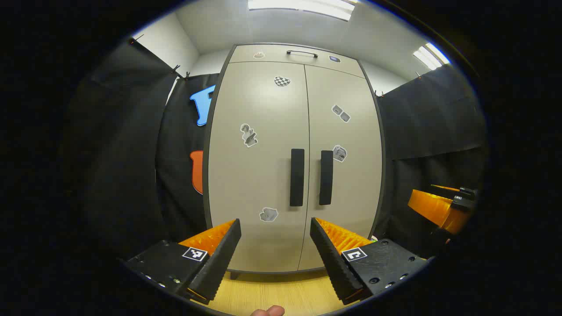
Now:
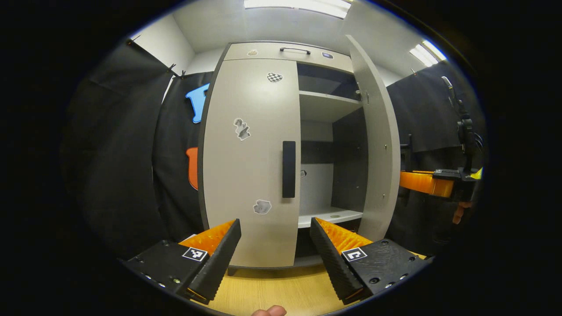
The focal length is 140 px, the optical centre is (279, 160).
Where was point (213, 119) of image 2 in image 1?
[219, 123]
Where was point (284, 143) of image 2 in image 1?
[293, 150]
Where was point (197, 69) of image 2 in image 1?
[201, 71]
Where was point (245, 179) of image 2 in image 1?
[251, 187]
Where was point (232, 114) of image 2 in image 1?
[238, 119]
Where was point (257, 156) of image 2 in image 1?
[265, 164]
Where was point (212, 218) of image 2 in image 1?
[215, 223]
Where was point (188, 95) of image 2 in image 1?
[192, 98]
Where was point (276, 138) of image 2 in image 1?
[284, 145]
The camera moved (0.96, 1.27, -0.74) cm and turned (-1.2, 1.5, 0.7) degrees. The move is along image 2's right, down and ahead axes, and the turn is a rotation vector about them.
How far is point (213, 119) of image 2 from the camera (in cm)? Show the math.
Match in image 1: (219, 123)
Lens distortion: too large to triangulate
Estimated depth ≈ 31.4 cm
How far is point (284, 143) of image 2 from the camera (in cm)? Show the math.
Match in image 1: (293, 150)
Lens distortion: small
Corrected for the turn = (293, 150) rotated by (1.2, -1.5, -0.7) degrees = (289, 147)
Shift in x = 289 - 284 = 5 px, too small to triangulate
Estimated depth ≈ 30.6 cm
